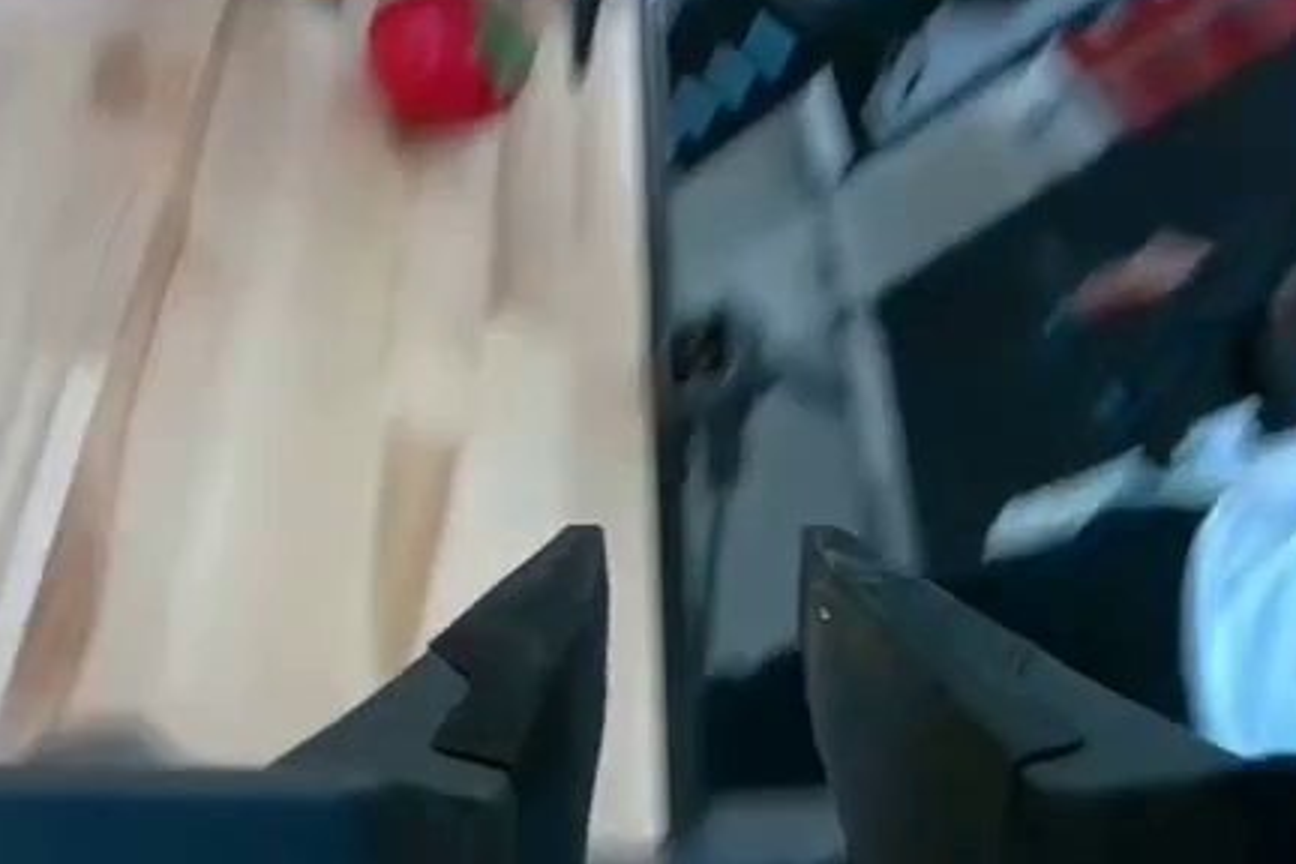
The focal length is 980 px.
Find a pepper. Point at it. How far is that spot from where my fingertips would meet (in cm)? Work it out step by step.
Where the fingertips would meet: pixel (714, 577), depth ≈ 11.0 cm
Pepper: pixel (448, 43), depth ≈ 37.8 cm
Ahead = object depth - fingertip depth = 37.8 - 11.0 = 26.8 cm
Right of the fingertips ≈ -7.9 cm
Down from the fingertips ≈ -16.1 cm
Straight-line distance = sqrt(ahead^2 + right^2 + down^2) = sqrt(26.8^2 + (-7.9)^2 + (-16.1)^2) = 32.2 cm
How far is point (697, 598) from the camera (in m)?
0.427
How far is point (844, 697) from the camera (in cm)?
8.9
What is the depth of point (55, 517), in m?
0.263
